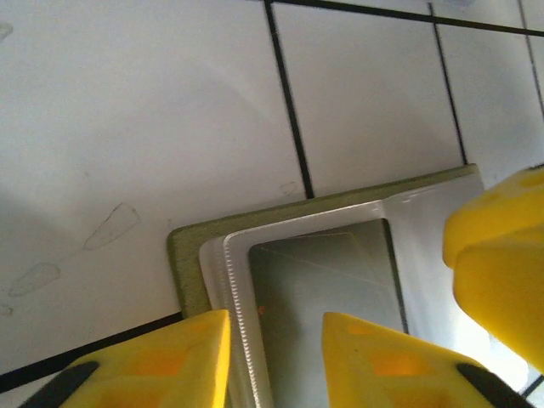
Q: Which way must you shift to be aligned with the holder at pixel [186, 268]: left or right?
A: Left for the holder at pixel [186, 268].
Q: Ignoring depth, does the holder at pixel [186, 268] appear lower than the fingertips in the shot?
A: No.
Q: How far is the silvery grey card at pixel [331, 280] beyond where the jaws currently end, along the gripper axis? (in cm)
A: Roughly 2.1 centimeters ahead of the tips.
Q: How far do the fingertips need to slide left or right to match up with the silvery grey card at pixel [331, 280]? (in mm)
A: Close to 19 millimeters right.
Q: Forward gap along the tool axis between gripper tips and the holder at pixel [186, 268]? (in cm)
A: Roughly 0.9 centimeters.
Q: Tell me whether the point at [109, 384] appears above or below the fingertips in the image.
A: The point at [109, 384] appears below the fingertips in the image.
